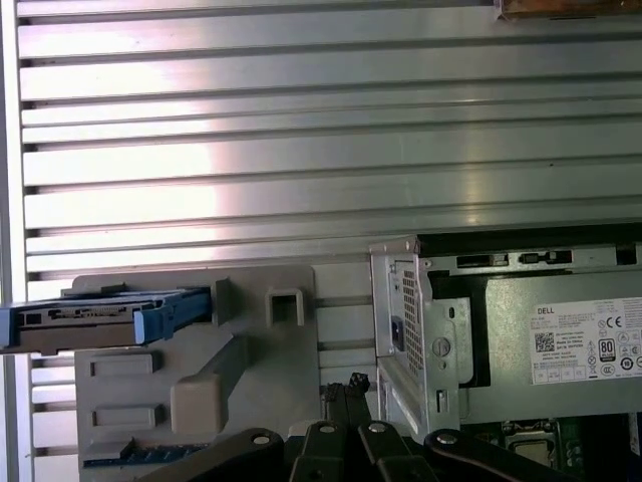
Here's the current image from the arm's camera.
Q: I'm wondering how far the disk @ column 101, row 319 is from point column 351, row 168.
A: 0.243 meters
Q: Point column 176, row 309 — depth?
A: 0.243 meters
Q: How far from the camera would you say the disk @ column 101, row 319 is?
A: 0.209 meters
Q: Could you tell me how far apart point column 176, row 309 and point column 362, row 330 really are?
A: 0.181 meters
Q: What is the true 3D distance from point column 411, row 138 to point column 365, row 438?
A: 0.313 meters
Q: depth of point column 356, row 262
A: 0.367 meters
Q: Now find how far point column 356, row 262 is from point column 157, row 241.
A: 0.184 meters
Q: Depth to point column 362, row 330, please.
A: 0.365 meters
